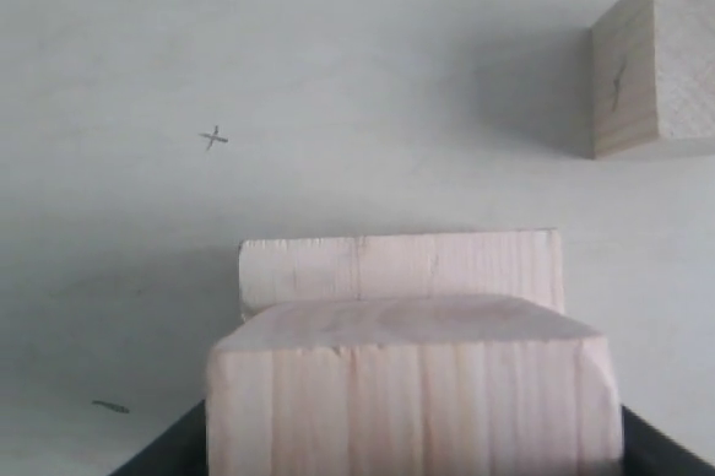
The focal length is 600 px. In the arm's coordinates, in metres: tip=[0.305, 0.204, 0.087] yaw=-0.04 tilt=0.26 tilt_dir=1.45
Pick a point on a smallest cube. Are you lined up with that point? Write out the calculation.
Smallest cube: at (691, 64)
Where the gripper would land: (398, 434)
Error right in the image ≈ 0.085 m
Error up in the image ≈ 0.087 m
Image right, in the arm's axes = (cos(yaw), sin(yaw)) = (cos(-0.04), sin(-0.04)) = (0.999, -0.040)
Image up, in the arm's axes = (-sin(yaw), cos(yaw)) = (0.040, 0.999)
Move = error right * image right + error up * image up = 0.085 * (0.999, -0.040) + 0.087 * (0.040, 0.999) = (0.088, 0.084) m
New position = tip + move = (0.305, 0.204) + (0.088, 0.084) = (0.393, 0.288) m
Length of the move = sqrt(0.088^2 + 0.084^2) = 0.122 m
Lined up (within 0.02 m)? 0.122 >= 0.02, so no
